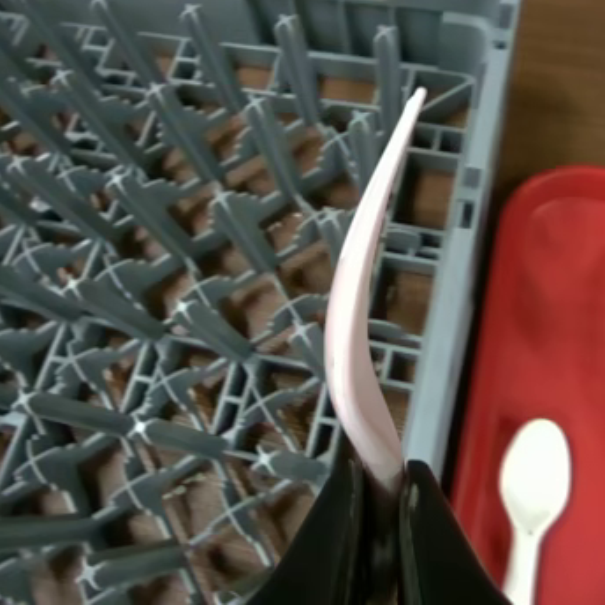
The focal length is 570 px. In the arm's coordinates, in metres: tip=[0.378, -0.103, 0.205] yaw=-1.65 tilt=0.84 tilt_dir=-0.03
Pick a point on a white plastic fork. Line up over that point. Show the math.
White plastic fork: pixel (354, 384)
Going straight down, the gripper lands at: (404, 510)
Error right in the image ≈ -0.004 m
Error up in the image ≈ 0.016 m
Image right, in the arm's axes = (cos(yaw), sin(yaw)) = (cos(-1.65), sin(-1.65)) = (-0.079, -0.997)
Image up, in the arm's axes = (-sin(yaw), cos(yaw)) = (0.997, -0.079)
Move = error right * image right + error up * image up = -0.004 * (-0.079, -0.997) + 0.016 * (0.997, -0.079) = (0.016, 0.003) m
Goal = tip + move = (0.378, -0.103) + (0.016, 0.003) = (0.394, -0.100) m
Length of the move = sqrt(0.016^2 + 0.003^2) = 0.016 m
Lined up already (within 0.02 m)? 0.016 < 0.02, so yes
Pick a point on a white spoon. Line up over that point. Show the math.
White spoon: pixel (537, 456)
Going straight down, the gripper lands at: (404, 510)
Error right in the image ≈ 0.067 m
Error up in the image ≈ 0.026 m
Image right, in the arm's axes = (cos(yaw), sin(yaw)) = (cos(-1.65), sin(-1.65)) = (-0.079, -0.997)
Image up, in the arm's axes = (-sin(yaw), cos(yaw)) = (0.997, -0.079)
Move = error right * image right + error up * image up = 0.067 * (-0.079, -0.997) + 0.026 * (0.997, -0.079) = (0.021, -0.069) m
Goal = tip + move = (0.378, -0.103) + (0.021, -0.069) = (0.399, -0.172) m
Length of the move = sqrt(0.021^2 + (-0.069)^2) = 0.072 m
Lined up already (within 0.02 m)? 0.072 >= 0.02, so no
